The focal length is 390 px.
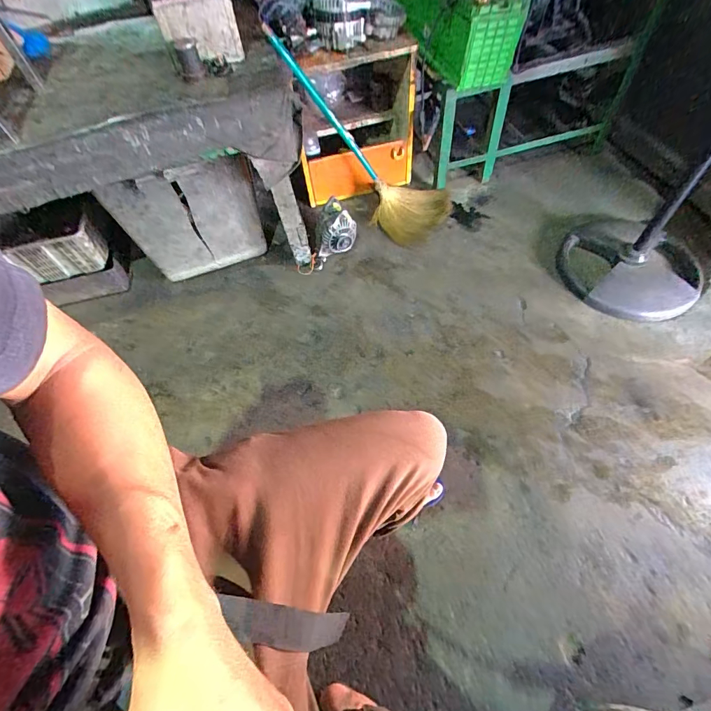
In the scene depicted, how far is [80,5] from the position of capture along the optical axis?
1215 millimetres

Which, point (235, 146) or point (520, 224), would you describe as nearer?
point (235, 146)

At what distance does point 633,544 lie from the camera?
0.888 metres

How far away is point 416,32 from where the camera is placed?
47.17 inches

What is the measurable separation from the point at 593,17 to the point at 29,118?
1.608m

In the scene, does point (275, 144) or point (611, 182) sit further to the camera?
point (611, 182)

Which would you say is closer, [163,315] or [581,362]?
[581,362]

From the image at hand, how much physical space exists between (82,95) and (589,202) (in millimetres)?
1661

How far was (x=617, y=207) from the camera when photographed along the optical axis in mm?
1415

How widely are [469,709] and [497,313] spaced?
0.981 metres

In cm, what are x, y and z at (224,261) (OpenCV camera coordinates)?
(-48.0, -34.4, 144.0)

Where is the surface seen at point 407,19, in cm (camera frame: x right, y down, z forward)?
(14.5, -93.3, 109.3)

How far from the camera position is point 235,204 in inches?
49.32

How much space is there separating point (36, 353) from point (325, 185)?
4.828ft

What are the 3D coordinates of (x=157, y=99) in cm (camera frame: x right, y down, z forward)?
(-50.6, -65.4, 100.7)

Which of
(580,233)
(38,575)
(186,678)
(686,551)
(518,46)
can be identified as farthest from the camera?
(580,233)

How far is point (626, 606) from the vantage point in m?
0.829

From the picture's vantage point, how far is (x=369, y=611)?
33.55 inches

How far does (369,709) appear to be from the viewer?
64.6 cm

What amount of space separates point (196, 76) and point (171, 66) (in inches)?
3.42

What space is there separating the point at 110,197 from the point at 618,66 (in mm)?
1687

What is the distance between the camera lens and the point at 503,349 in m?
1.172

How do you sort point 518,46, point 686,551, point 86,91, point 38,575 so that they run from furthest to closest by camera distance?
point 518,46
point 86,91
point 686,551
point 38,575
